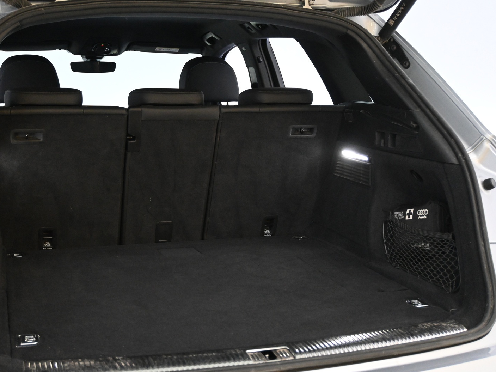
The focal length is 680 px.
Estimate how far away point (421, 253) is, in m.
1.821
